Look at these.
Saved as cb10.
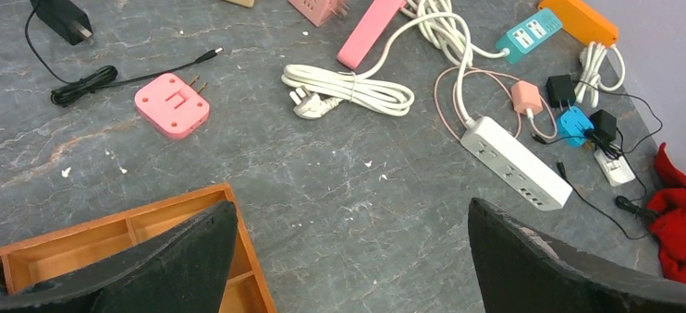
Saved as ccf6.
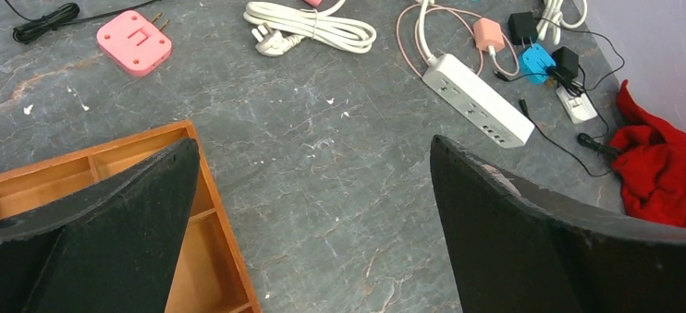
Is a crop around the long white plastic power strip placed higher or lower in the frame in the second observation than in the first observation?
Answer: Higher.
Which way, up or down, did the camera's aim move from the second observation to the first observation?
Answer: Up.
